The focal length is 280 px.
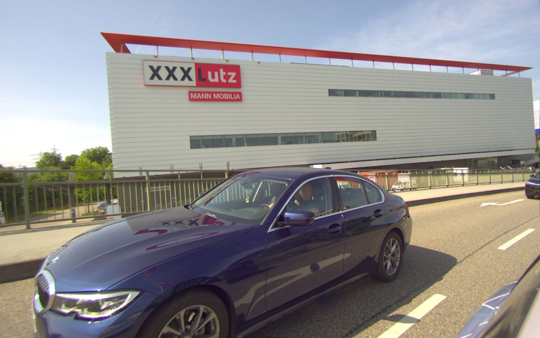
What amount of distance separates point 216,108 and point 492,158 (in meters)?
78.8

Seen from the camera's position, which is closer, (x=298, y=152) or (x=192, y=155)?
(x=192, y=155)

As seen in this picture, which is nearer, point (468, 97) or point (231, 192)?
point (231, 192)

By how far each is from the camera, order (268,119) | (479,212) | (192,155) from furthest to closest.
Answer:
(268,119), (192,155), (479,212)

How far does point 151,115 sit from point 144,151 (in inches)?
254

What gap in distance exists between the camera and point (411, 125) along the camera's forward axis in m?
70.5

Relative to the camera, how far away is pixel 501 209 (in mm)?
9967

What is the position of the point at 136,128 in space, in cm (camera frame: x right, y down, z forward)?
(-2326, -648, 5011)

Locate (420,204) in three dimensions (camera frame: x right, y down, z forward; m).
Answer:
(5.99, 1.44, 10.86)

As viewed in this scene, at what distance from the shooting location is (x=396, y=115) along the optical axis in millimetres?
69065

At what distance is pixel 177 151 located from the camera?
171ft

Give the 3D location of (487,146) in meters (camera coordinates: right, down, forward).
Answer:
(62.81, -5.34, 79.18)

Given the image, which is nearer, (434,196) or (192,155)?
(434,196)

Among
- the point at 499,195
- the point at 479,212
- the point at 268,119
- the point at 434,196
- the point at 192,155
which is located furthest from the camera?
the point at 268,119

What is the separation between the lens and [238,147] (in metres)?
56.0

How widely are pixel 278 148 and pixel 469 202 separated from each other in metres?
47.9

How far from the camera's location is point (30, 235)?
116 feet

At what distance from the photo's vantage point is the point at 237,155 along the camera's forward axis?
55.9 meters

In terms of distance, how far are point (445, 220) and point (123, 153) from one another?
51.5 metres

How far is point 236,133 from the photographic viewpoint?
183 ft

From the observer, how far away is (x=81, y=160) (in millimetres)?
51298

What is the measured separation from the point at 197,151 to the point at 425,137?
57.4 m

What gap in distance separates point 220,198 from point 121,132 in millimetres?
52291
